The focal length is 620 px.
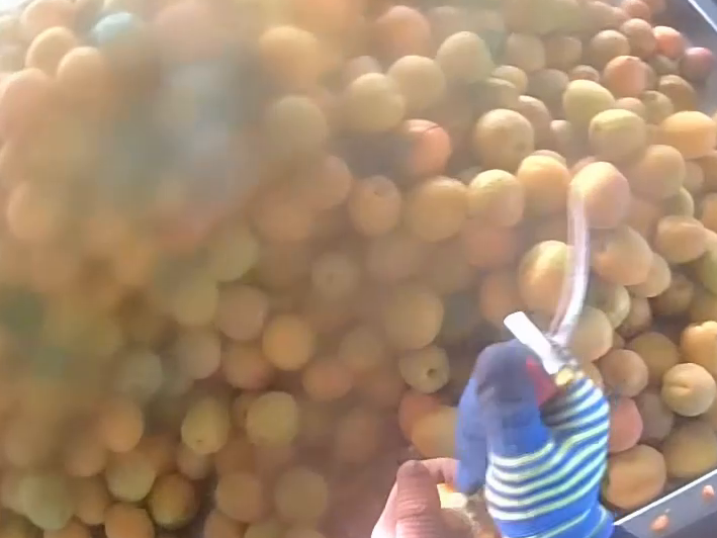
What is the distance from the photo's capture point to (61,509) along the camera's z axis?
438 mm

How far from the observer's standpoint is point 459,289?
0.434 meters

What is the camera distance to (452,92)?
1.497ft

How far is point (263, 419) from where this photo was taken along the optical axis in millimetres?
459

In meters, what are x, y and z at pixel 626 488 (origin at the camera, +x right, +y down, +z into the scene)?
(0.187, 0.156, 0.392)

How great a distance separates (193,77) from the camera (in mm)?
433

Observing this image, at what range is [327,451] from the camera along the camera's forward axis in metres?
0.459

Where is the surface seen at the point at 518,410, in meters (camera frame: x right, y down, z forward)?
(0.070, 0.062, 0.262)

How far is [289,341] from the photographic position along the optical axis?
469 mm

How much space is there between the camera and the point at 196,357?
0.480 metres

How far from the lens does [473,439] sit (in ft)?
0.962
